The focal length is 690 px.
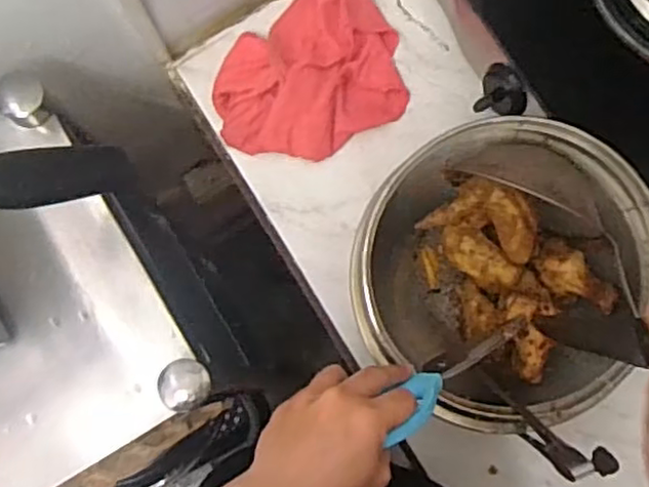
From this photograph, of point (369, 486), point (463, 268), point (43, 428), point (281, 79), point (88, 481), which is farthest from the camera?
point (88, 481)

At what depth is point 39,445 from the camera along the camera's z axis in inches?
19.94

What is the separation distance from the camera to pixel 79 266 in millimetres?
523

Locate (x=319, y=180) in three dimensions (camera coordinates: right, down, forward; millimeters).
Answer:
(-5, -58, 645)

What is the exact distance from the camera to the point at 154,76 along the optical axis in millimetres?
669

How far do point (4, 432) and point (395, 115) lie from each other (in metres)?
0.43

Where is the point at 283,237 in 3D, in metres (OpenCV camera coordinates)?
(-0.038, -0.005, 0.641)

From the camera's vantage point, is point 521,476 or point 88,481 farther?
point 88,481

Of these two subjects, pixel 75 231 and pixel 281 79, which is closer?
pixel 75 231

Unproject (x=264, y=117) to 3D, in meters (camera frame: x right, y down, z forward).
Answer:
(-0.056, -0.116, 0.640)

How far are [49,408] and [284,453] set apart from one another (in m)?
0.22

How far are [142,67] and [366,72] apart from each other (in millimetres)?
209

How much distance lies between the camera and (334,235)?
2.117ft

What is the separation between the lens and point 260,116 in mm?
639

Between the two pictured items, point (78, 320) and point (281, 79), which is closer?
point (78, 320)

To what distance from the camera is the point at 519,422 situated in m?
0.51

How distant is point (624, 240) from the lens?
1.787 ft

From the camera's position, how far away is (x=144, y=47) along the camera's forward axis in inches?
24.62

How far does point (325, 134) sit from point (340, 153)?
2.3cm

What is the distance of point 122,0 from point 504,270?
14.76 inches

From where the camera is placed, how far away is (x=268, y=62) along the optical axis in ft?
2.04

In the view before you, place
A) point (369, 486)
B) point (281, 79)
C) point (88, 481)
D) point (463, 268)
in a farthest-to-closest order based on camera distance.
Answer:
point (88, 481) → point (281, 79) → point (463, 268) → point (369, 486)

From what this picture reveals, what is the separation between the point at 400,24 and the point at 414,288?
0.26 metres
